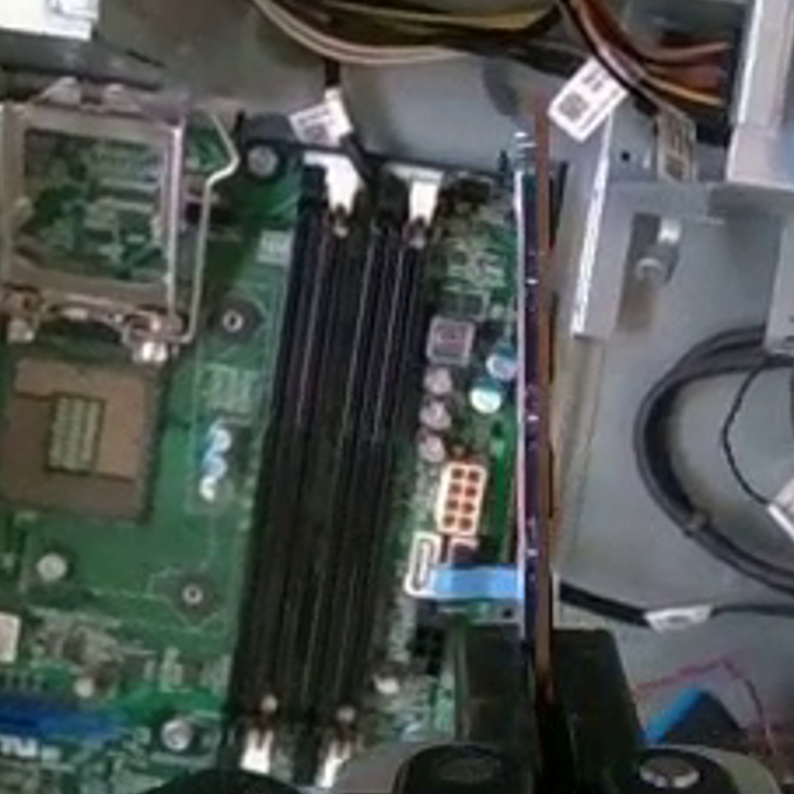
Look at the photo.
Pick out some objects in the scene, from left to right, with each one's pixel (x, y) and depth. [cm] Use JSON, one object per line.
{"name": "black RAM slot", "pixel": [281, 498], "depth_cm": 36.5}
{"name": "black RAM slot", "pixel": [390, 407], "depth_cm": 36.4}

